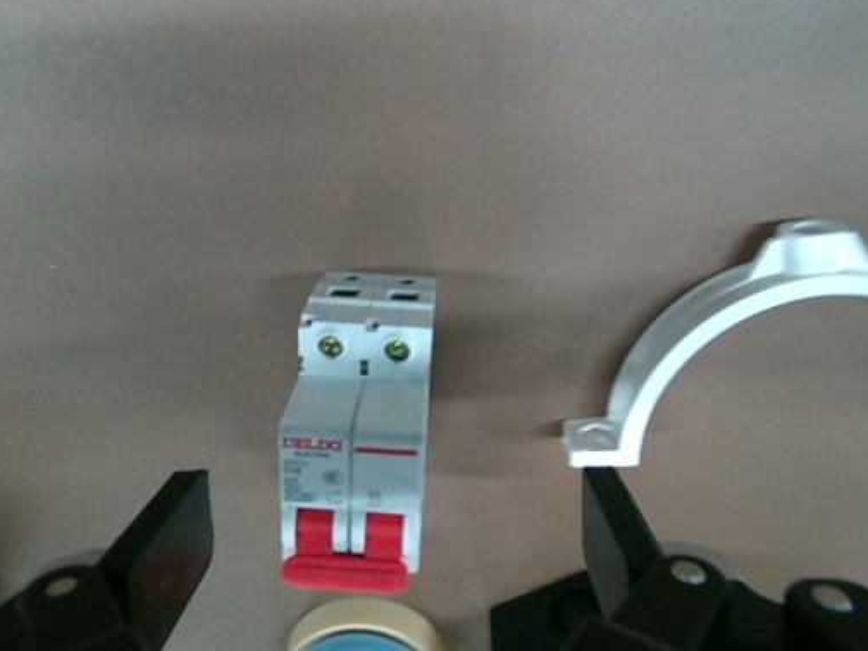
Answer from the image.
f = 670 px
### How close are the fingertips to the circuit breaker near (359,429), distance-wise? Tell me briefly.
roughly 16 mm

